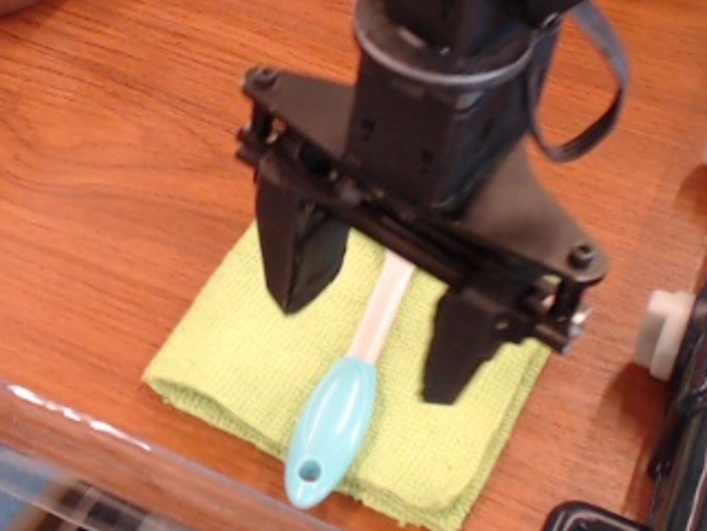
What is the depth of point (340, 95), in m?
0.342
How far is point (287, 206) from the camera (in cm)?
34.3
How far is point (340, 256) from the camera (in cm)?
38.4
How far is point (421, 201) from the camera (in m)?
0.314
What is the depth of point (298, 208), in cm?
34.1
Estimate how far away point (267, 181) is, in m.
0.343
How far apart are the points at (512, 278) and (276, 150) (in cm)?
6.9
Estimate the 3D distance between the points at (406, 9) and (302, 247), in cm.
9.2
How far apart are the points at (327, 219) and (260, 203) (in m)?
0.023
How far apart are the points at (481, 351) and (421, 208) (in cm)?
4.0
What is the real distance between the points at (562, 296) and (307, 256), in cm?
7.6
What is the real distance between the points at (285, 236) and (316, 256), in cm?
2.0
